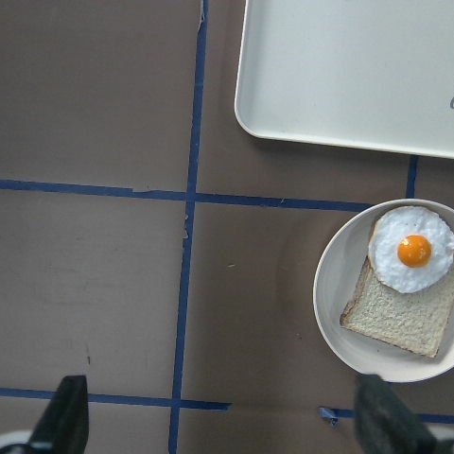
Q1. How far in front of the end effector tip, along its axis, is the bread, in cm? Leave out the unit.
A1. 31

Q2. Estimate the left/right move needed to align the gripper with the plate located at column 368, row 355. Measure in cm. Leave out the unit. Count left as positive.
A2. -19

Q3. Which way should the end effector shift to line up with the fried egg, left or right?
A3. right

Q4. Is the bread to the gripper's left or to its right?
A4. right

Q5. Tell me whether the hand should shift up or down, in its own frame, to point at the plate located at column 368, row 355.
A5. down

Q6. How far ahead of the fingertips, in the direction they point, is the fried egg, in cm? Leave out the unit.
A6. 29

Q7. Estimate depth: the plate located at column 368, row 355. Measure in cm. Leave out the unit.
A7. 48

